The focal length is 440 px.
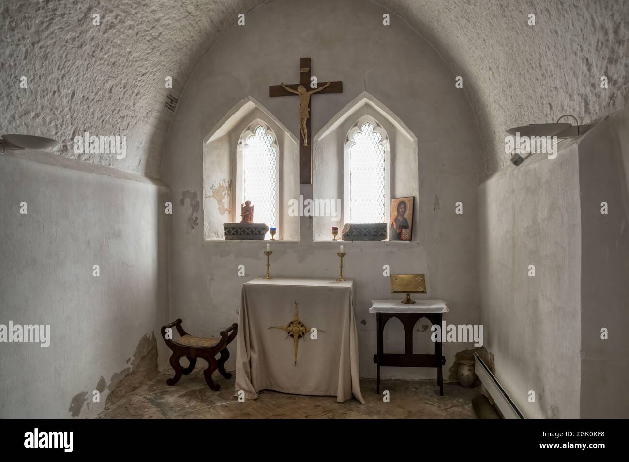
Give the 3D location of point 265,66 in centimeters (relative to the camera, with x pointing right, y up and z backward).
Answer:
(-59, 197, -523)

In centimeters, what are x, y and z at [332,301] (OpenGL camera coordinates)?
(17, -70, -434)

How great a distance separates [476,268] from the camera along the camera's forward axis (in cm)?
483

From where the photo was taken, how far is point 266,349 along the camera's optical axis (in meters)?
4.50

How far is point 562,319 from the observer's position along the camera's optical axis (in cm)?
265

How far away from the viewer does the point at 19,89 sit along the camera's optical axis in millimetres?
3115

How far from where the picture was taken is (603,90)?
7.48 feet

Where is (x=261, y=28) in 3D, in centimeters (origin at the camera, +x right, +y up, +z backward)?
(-64, 243, -525)

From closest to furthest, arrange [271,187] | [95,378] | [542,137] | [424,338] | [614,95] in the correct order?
1. [614,95]
2. [542,137]
3. [95,378]
4. [424,338]
5. [271,187]

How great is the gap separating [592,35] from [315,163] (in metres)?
3.30

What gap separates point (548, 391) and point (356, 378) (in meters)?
1.79

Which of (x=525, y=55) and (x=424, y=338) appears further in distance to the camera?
(x=424, y=338)

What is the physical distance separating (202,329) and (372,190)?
8.81ft

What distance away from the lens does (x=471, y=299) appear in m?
4.82

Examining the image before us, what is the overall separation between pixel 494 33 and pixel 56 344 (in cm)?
428

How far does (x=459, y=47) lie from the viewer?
14.2 feet

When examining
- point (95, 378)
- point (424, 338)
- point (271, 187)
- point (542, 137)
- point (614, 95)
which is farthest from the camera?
point (271, 187)

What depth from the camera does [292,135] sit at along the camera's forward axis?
5.20m

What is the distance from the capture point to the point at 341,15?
5.10 meters

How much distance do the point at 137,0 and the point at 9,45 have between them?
4.34 feet

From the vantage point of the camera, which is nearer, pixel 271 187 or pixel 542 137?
pixel 542 137

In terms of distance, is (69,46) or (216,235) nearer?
(69,46)

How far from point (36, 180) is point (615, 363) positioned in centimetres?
396
